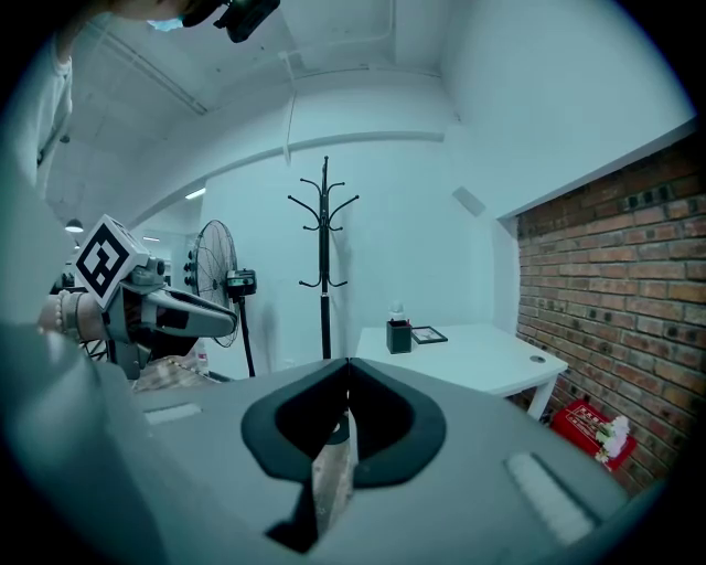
Prompt: does the camera sit more than 2000 mm from pixel (282, 304)
Response: Nope

Prompt: Depth check: which is nearer the camera, pixel (361, 365) or pixel (388, 241)?
Response: Pixel (361, 365)

Prompt: Has pixel (377, 301) got more than 800 mm of space between it and the camera?
Response: Yep

Prompt: what is distance between pixel (388, 241) and pixel (255, 342)
Response: 1270 mm

Prompt: Please report the distance between the lens and pixel (341, 353).
Response: 1091 mm

Prompt: What's the distance from my viewpoint to pixel (280, 200)?
Response: 1122 mm

Prompt: Depth estimate for pixel (255, 342), please.
Response: 1184 mm

